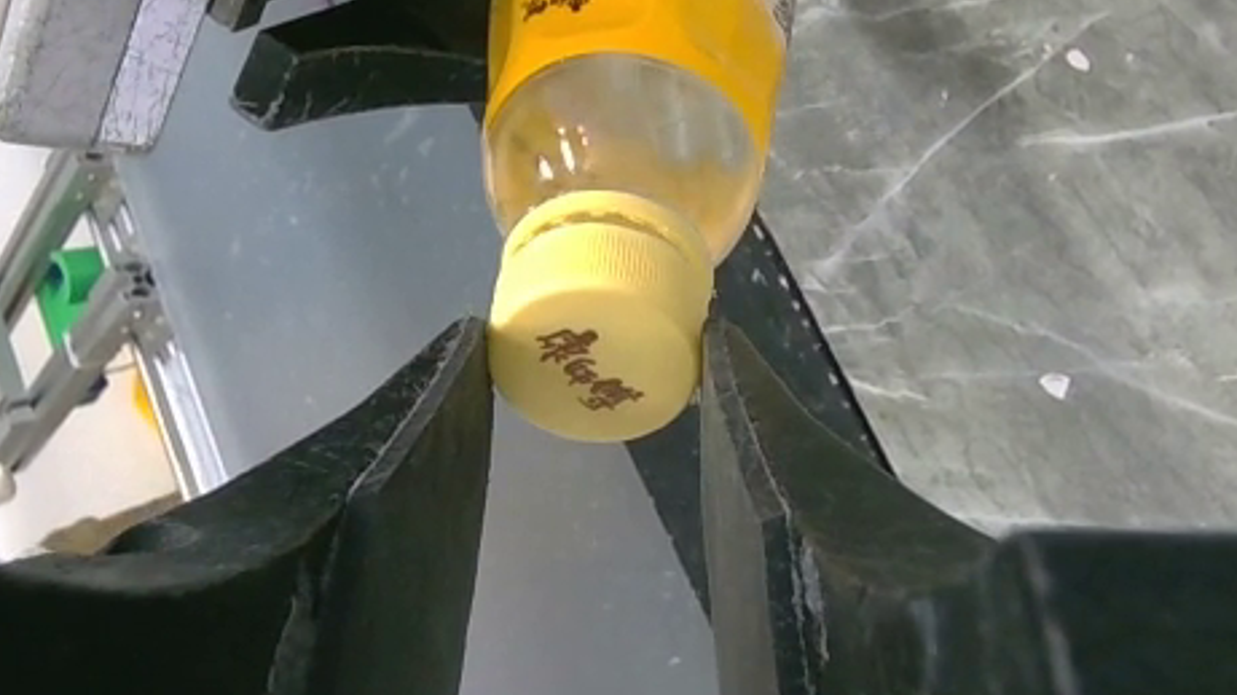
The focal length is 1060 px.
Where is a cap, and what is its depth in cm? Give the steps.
Location: (605, 283)
Edges: (581, 440), (617, 195)
Span in pixels = sqrt((617 - 581)**2 + (440 - 195)**2) = 248 px
True span ~ 3.4 cm
Depth = focal length * true span / span in pixels = 1060 * 3.4 / 248 = 14.5 cm
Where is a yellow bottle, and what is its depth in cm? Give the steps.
Location: (642, 28)
Edges: (486, 122), (759, 178)
Span in pixels = sqrt((759 - 486)**2 + (178 - 122)**2) = 279 px
True span ~ 4.8 cm
Depth = focal length * true span / span in pixels = 1060 * 4.8 / 279 = 18.2 cm
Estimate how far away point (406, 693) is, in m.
0.10
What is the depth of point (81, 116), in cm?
15.9
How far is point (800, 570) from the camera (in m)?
0.07
